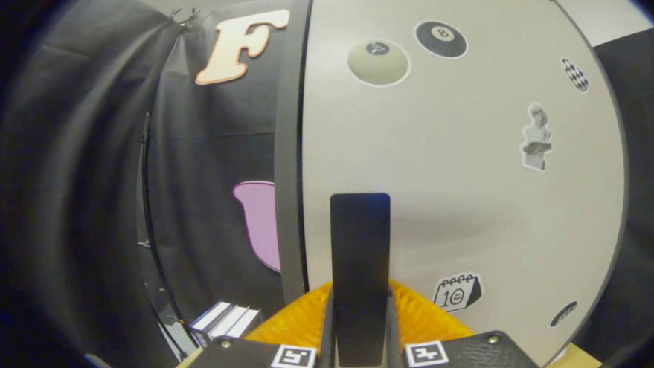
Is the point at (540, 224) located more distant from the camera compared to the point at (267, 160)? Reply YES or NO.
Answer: NO
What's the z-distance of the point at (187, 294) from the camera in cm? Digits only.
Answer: 64.4
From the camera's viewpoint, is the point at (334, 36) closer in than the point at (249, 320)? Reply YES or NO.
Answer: YES
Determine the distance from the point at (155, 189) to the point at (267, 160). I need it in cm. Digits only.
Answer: 39.8
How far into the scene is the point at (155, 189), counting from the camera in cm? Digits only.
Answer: 62.8
